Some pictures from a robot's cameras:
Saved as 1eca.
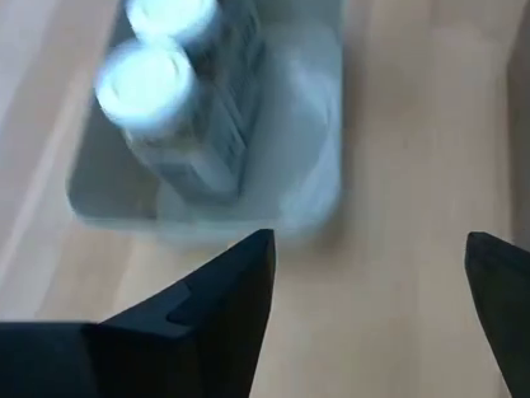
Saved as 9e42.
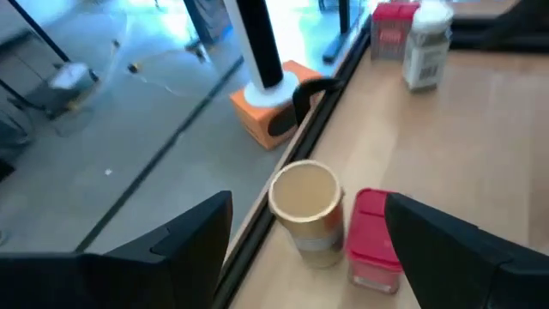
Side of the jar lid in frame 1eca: left.
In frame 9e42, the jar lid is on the right.
